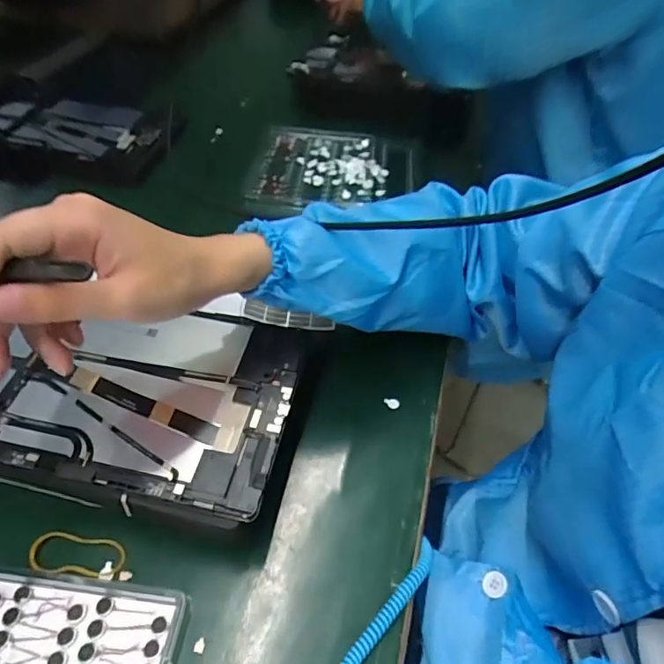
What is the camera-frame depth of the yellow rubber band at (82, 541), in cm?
31.6
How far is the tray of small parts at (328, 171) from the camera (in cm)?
63.5
